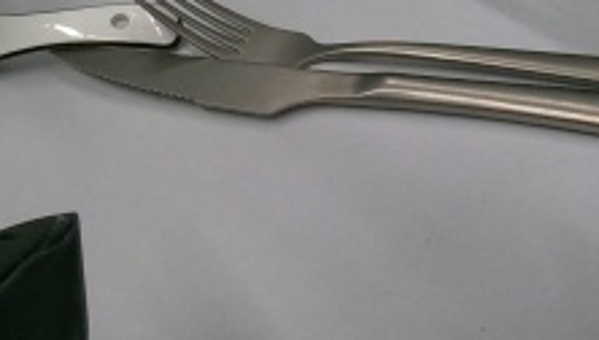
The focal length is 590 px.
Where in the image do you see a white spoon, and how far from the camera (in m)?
(6, 33), 0.219 m

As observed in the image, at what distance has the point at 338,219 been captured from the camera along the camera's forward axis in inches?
5.97

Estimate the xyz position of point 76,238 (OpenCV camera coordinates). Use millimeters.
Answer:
(-31, 10, 81)

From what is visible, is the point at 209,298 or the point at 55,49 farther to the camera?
the point at 55,49

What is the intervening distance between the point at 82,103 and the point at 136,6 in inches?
1.78

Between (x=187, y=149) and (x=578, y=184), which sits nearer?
(x=578, y=184)

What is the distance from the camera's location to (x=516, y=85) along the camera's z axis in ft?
0.549

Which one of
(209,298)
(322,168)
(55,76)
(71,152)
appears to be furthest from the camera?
(55,76)

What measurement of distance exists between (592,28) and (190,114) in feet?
0.427

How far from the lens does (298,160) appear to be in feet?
0.550

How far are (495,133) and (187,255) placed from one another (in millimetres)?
90

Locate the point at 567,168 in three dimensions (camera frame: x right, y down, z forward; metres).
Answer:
(0.069, 0.000, 0.150)

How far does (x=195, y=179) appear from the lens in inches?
6.67

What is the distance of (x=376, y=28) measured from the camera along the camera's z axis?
7.98 inches

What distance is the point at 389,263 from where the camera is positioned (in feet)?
0.462

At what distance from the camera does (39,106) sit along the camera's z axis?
0.205 meters

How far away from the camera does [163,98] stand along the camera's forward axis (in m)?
0.196

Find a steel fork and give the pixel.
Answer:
(435, 49)

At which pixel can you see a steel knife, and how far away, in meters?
(489,101), 0.164 meters

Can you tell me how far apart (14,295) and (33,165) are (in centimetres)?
13.1
